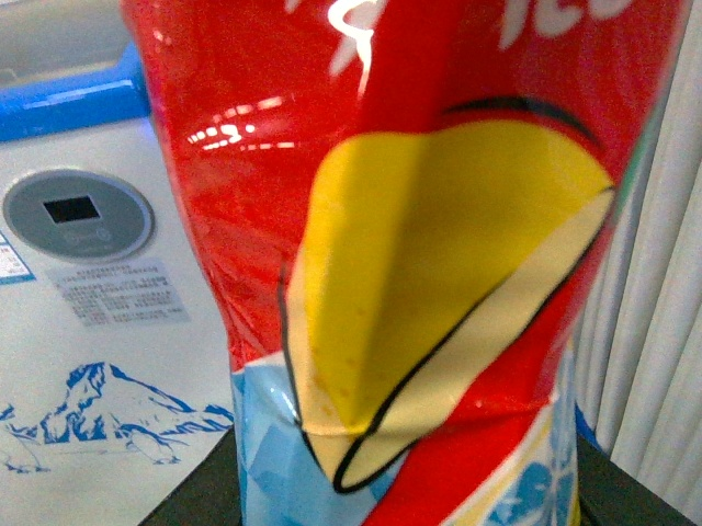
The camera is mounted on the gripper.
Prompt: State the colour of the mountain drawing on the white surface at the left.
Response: Blue

Prompt: 10 cm — is pixel (369, 116) closer than that to the camera? (yes/no)
Response: Yes

Prompt: I want to know how far pixel (615, 478) is from the camera. [cm] No need to be exact. Reply in plain English.
Response: 6 cm.

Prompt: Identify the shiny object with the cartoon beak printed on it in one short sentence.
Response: It is a glossy, mostly red plastic package, like a snack bag.

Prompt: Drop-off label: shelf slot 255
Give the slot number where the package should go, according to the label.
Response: Slot 255

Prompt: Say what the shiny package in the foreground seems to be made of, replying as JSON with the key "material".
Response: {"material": "plastic film"}

Prompt: How far does the camera sit from the spot at (395, 219)? [cm] No need to be exact. Reply in plain English.
Response: The camera is 6 cm from the spot at (395, 219).

Prompt: Estimate depth: pixel (415, 312). [cm] No need to be exact. Reply in plain English.
Response: It's roughly 6 cm from the lens.

